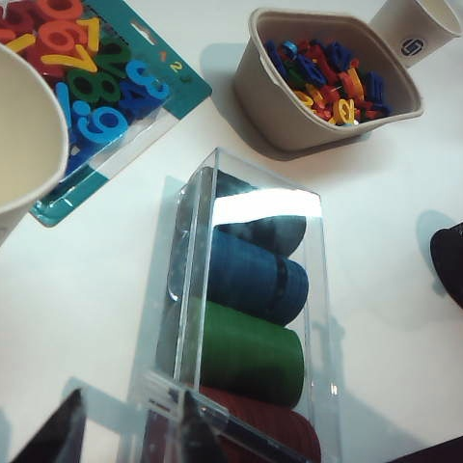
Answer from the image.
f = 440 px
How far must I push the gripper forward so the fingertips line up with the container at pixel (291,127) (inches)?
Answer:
9.4 inches
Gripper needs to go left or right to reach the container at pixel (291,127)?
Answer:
right
